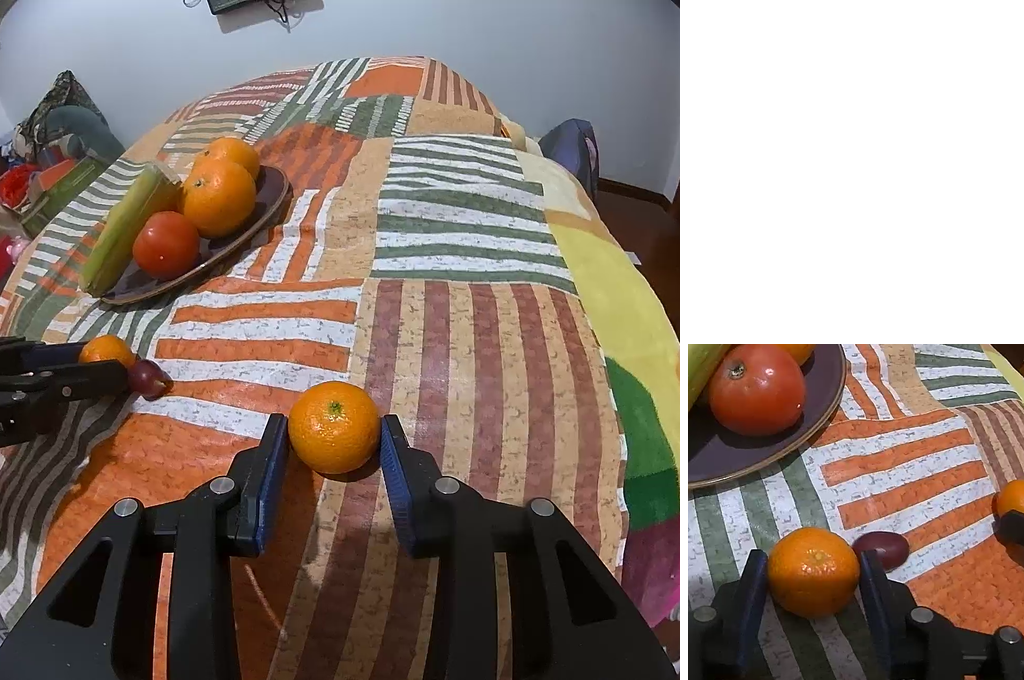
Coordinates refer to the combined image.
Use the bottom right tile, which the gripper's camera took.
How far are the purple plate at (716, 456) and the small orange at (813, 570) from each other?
0.082 metres
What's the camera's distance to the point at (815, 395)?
0.165 metres
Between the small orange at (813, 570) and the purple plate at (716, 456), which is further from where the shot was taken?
the purple plate
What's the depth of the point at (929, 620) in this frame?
0.079 metres
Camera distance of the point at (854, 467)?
0.157 metres
